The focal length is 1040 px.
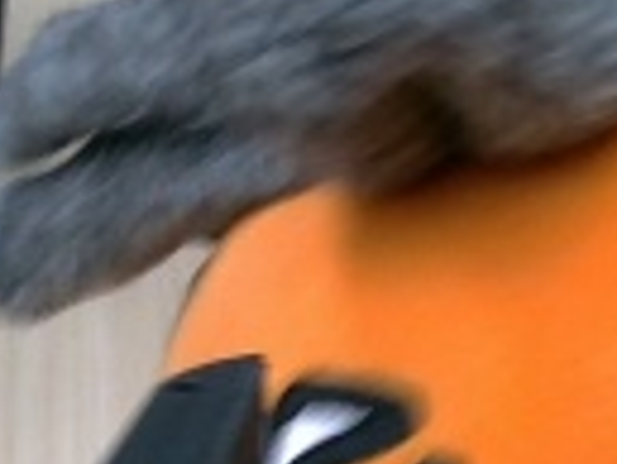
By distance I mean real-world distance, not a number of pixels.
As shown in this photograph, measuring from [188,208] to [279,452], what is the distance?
0.06 metres

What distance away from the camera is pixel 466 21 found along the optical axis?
12.2 centimetres

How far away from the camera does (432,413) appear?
0.403ft

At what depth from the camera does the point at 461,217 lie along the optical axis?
0.444ft

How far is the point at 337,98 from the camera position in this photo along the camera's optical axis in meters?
0.13

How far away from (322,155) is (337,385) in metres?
0.03

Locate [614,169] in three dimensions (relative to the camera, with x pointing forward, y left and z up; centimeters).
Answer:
(13.4, -4.0, 0.8)

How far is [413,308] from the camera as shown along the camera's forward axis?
131mm

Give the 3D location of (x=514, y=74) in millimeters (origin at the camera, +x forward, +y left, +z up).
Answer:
(125, -25, 19)

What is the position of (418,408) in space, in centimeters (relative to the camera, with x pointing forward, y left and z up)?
(12.3, -1.3, -2.1)

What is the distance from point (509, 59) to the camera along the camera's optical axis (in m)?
0.12

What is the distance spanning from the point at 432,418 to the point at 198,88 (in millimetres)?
56

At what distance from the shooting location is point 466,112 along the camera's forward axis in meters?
0.13

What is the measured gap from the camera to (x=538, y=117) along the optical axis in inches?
5.08

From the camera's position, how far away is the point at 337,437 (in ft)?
0.37
